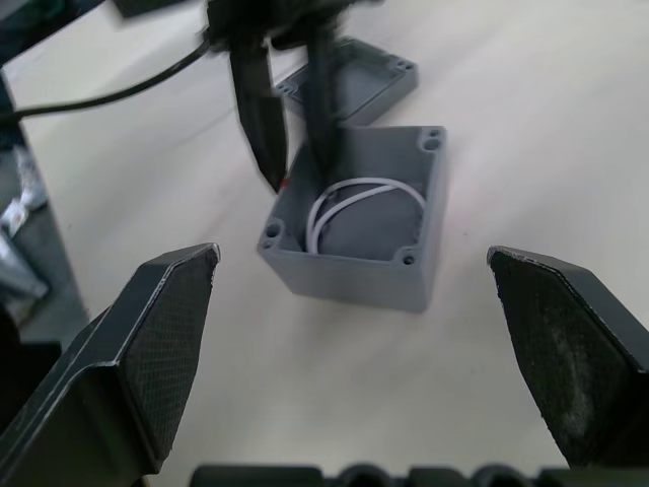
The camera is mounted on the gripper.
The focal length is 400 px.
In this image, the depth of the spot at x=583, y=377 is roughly 2.7 in.
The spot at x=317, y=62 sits 7.1 in from the camera.
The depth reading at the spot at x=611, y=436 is 2.5 in.
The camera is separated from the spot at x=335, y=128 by 7.6 in.
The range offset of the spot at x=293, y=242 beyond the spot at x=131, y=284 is 4.4 in.
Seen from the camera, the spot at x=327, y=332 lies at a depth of 7.6 in.
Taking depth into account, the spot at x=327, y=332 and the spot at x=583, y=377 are 5.2 in apart.
